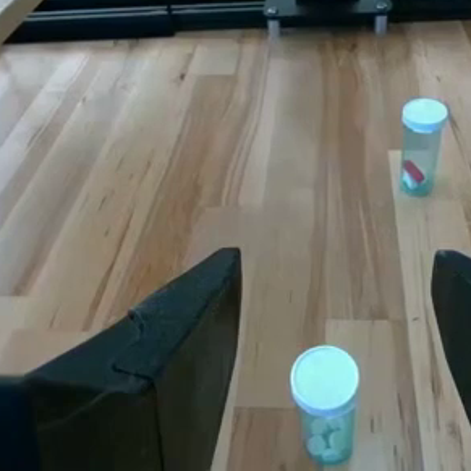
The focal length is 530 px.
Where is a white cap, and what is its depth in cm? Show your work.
Location: (322, 376)
Edge pixels: (324, 345), (324, 416)
Size in the image = 416 - 345 = 71 px
Real size ≈ 2.6 cm
Depth = focal length * real size / size in the image = 530 * 2.6 / 71 = 19.4 cm
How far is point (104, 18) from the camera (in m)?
0.541
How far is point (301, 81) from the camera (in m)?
0.464
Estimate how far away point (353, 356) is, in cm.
27.0
